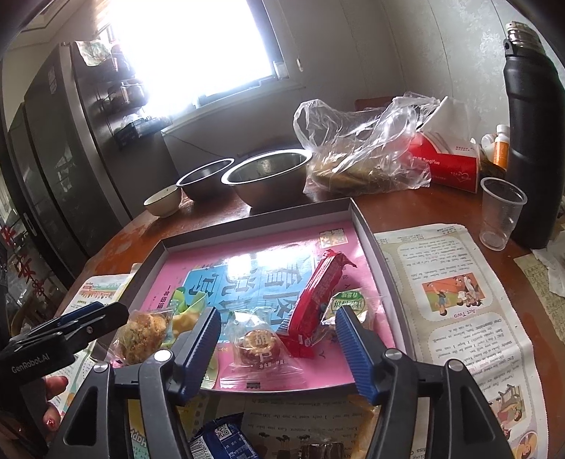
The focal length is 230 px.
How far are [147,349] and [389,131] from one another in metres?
0.351

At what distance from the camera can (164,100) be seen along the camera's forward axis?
1.150 metres

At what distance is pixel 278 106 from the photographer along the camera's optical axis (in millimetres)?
1175

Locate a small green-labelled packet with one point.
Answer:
[347, 303]

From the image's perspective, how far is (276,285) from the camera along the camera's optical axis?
229 millimetres

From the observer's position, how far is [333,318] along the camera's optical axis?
0.498 feet

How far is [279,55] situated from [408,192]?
1.205 meters

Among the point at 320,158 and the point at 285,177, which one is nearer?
the point at 285,177

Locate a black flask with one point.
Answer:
[533, 141]

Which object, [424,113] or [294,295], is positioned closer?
[294,295]

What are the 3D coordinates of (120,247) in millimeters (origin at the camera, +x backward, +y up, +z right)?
(-482, -37, -424)

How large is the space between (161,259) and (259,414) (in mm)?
276

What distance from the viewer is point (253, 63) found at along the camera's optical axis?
1103mm

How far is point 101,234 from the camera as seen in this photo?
34.10 inches

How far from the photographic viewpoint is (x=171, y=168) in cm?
128.8

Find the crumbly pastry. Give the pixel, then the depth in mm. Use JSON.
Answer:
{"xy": [142, 336], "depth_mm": 146}

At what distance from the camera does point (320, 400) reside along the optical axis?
0.127m

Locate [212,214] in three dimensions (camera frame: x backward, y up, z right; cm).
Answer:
(-46.0, 3.2, -14.6)

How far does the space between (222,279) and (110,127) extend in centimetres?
107.1

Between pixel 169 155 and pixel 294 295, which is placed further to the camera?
pixel 169 155

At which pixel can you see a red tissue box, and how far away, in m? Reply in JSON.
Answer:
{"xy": [448, 163], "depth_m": 0.301}

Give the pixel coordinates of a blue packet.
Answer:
(227, 447)

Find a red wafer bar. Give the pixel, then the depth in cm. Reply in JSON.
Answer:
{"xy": [319, 296], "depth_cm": 17.2}
